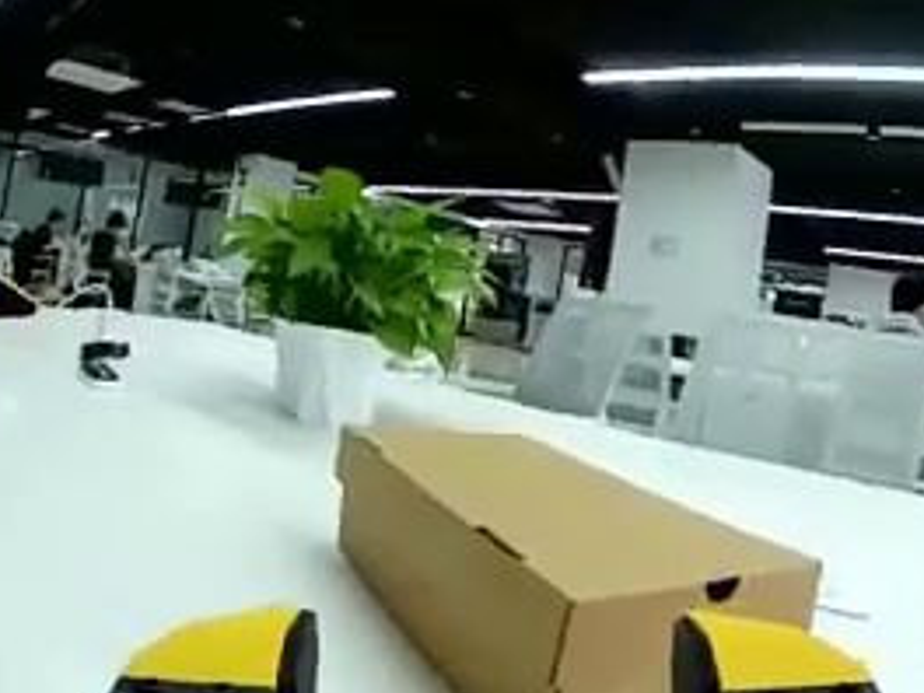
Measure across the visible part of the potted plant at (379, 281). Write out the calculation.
Physical span ~ 28.8 cm
Endpoints: (274, 320), (478, 246)
Span in the image = sqrt((478 - 274)**2 + (320 - 246)**2) = 217 px
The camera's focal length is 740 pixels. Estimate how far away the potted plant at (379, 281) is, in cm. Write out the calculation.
Distance from the camera = focal length * physical span / span in the image = 740 * 28.8 / 217 = 98.2 cm
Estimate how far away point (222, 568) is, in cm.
43.6
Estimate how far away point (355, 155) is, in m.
5.491
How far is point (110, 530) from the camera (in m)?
0.450
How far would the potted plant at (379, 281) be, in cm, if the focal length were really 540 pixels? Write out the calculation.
Distance from the camera = focal length * physical span / span in the image = 540 * 28.8 / 217 = 71.7 cm
